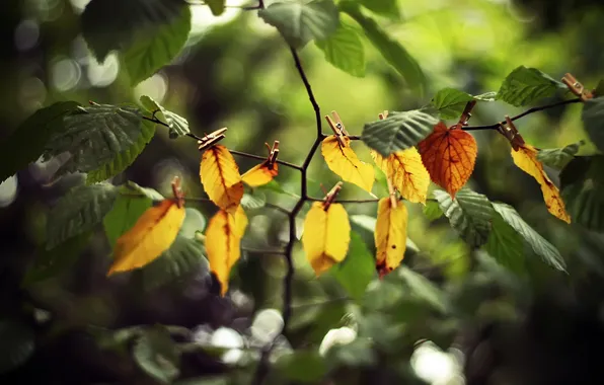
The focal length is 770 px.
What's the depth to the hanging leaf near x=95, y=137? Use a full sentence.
Along the camera's viewing axis, the hanging leaf near x=95, y=137 is 0.534 m out.

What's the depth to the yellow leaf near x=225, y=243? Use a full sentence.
Along the camera's viewing axis, the yellow leaf near x=225, y=243 is 0.631 m out.

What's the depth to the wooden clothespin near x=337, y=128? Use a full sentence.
Along the camera's viewing axis, the wooden clothespin near x=337, y=128 is 0.591 m out.

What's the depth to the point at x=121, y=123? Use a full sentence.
Along the camera's viewing axis, the point at x=121, y=123 is 0.552 m out.

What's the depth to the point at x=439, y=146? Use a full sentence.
Along the camera's viewing axis, the point at x=439, y=146 is 0.564 m out.

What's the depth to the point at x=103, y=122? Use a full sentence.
Along the camera's viewing axis, the point at x=103, y=122 is 0.547 m out.

